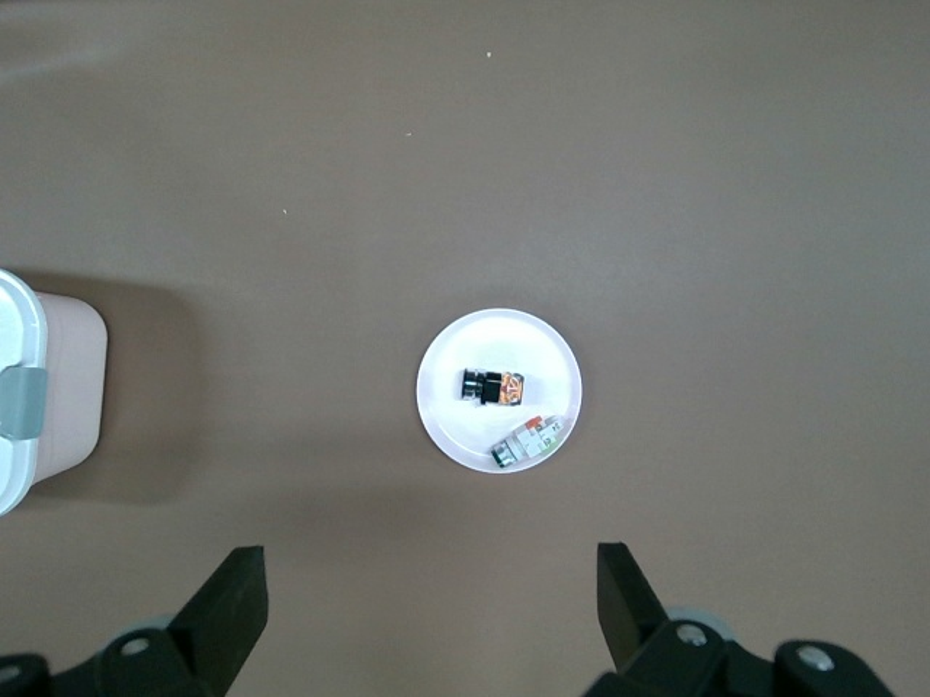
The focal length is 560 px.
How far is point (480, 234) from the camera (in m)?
0.64
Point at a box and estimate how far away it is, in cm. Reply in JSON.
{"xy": [22, 394], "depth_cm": 49.8}
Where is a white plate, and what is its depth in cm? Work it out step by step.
Pixel: (449, 394)
Opposite edges: (499, 308), (499, 474)
Span in pixels = 474 − 308 = 166 px
Physical span ≈ 18.5 cm
Depth = focal length × physical span / span in pixels = 560 × 18.5 / 166 = 62.4 cm
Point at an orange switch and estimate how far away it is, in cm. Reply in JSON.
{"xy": [491, 388], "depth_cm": 61.7}
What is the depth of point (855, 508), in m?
0.64
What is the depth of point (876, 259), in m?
0.63
